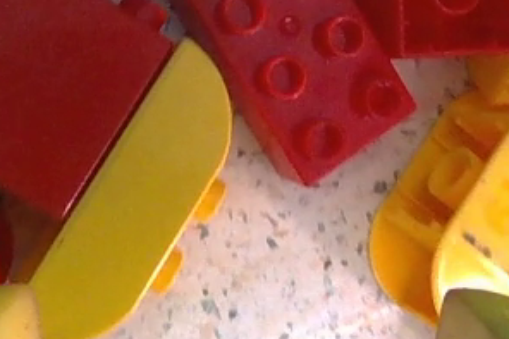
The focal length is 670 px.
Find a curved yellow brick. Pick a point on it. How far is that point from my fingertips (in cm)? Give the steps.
Where the fingertips would meet: pixel (237, 324), depth ≈ 9.3 cm
Curved yellow brick: pixel (134, 191), depth ≈ 12.2 cm
Forward = object depth - fingertip depth = 12.2 - 9.3 = 2.9 cm
Right of the fingertips ≈ -1.8 cm
Down from the fingertips ≈ -1.4 cm
Straight-line distance = √(forward² + right² + down²) = √(2.9² + (-1.8)² + (-1.4)²) = 3.7 cm
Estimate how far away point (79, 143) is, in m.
0.120
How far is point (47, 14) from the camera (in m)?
0.119
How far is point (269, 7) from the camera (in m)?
0.142
